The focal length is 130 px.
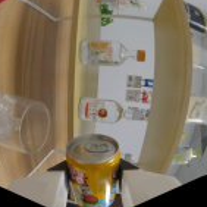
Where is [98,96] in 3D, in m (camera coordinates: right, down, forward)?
(-0.069, -0.117, 2.055)

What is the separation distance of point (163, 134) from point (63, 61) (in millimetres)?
429

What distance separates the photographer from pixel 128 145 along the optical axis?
2.195m

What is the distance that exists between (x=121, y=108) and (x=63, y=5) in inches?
17.84

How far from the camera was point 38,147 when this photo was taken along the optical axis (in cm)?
13.5

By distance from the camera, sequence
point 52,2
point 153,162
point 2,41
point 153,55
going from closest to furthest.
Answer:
point 2,41, point 153,162, point 52,2, point 153,55

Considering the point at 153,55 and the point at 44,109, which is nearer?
the point at 44,109

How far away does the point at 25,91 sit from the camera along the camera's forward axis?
0.274 metres

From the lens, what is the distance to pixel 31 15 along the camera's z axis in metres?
0.226

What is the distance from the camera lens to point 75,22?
0.502 ft

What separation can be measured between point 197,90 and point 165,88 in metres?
2.242

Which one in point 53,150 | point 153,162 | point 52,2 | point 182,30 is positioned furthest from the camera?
point 53,150

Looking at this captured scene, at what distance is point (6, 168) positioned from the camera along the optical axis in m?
0.204

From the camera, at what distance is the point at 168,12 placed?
7.12 inches

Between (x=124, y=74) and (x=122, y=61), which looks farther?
(x=124, y=74)

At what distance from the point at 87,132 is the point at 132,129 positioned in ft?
6.373

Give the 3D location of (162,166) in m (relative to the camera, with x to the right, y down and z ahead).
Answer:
(0.110, 0.115, 0.195)

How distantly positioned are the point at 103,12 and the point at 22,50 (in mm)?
1223

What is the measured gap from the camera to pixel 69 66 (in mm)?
169

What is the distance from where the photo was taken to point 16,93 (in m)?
0.240

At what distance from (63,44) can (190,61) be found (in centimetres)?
44.4

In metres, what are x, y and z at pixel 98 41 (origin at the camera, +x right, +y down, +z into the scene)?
(-0.005, -0.090, 0.172)

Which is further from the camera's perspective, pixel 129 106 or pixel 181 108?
pixel 129 106
